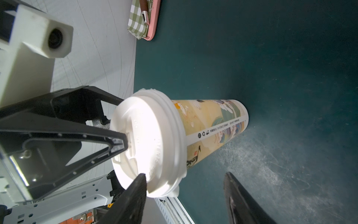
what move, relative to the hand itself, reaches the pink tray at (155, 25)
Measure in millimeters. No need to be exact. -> left 87 millimeters, up 136 millimeters, forward 415 millimeters
